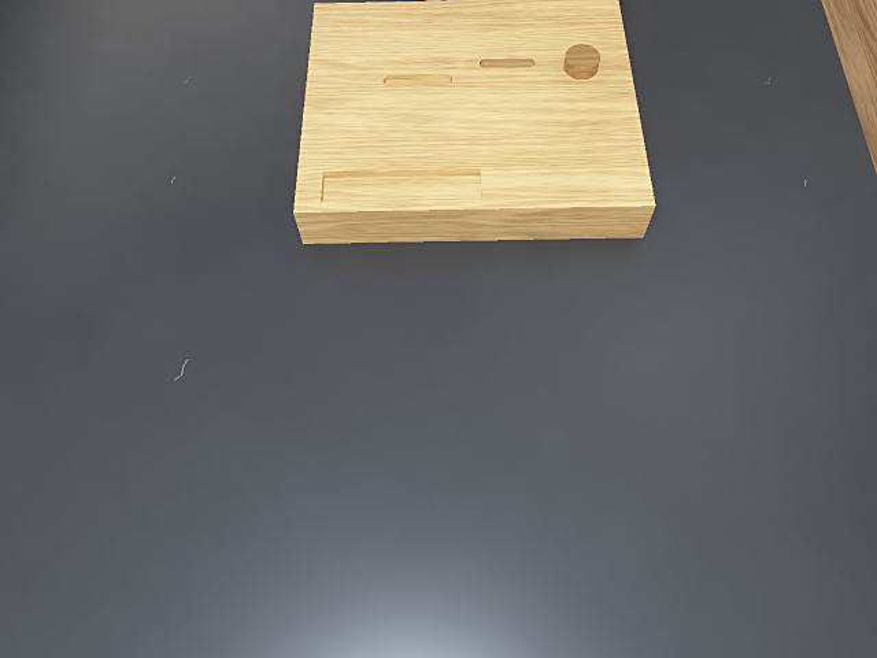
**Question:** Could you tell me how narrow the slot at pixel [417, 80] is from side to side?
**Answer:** 1 centimetre

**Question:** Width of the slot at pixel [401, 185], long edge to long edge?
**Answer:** 2 centimetres

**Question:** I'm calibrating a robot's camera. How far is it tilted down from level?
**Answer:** 62°

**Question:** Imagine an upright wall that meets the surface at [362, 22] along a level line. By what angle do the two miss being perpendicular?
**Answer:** 0°

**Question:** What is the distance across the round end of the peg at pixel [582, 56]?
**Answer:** 2 centimetres

